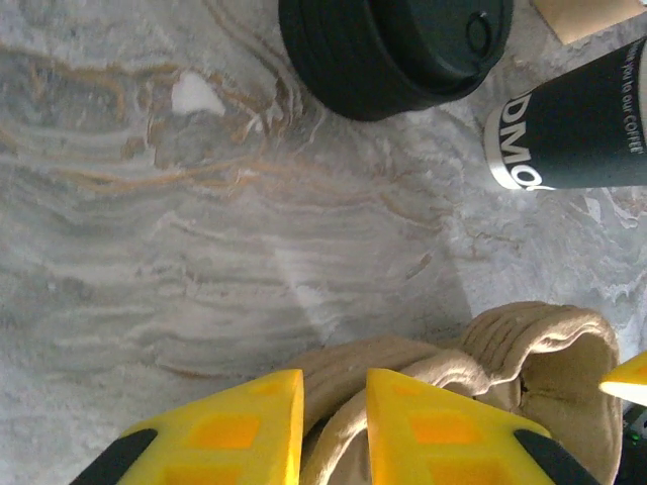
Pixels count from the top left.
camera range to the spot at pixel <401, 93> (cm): 17
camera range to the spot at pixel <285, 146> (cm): 19
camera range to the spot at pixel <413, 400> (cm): 7
